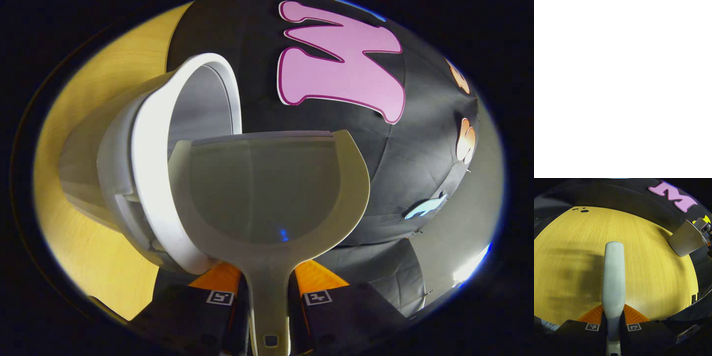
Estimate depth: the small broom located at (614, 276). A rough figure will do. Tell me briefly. The camera is 12 centimeters from the small broom located at (614, 276).
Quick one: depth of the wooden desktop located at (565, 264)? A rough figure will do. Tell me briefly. The wooden desktop located at (565, 264) sits about 20 centimeters away.
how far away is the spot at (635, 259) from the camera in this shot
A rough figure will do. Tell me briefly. It's about 30 centimeters away.
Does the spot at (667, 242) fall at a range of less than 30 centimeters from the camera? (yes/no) no
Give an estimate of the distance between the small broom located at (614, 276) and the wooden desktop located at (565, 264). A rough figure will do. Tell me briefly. Close to 18 centimeters.
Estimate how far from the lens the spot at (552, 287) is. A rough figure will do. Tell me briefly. The spot at (552, 287) sits about 15 centimeters away.
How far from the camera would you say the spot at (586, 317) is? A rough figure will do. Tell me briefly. I'd say 8 centimeters.
